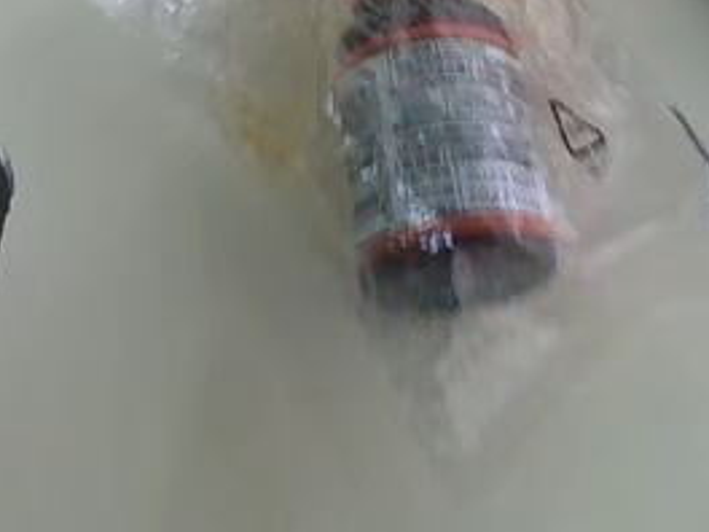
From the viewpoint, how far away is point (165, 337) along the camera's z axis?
14.7 cm

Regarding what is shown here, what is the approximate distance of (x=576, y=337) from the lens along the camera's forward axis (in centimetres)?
15.4

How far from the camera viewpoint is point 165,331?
0.484 feet

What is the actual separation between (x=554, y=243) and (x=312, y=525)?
0.173 feet

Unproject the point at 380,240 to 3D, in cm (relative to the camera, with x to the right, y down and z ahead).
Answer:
(0.3, -0.4, 14.9)

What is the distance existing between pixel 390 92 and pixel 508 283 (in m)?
0.03

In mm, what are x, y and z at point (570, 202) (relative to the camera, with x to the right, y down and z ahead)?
(32, -10, 161)

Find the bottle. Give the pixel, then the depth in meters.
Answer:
(422, 127), 0.150 meters

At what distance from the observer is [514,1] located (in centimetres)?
17.0

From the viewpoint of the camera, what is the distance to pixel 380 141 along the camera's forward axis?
0.15 m

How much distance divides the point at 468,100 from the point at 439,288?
1.08 inches

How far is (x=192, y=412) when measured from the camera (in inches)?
5.67

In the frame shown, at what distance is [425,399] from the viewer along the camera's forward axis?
14.9 cm

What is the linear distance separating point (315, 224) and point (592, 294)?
1.63 inches

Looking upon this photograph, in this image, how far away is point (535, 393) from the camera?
0.494ft
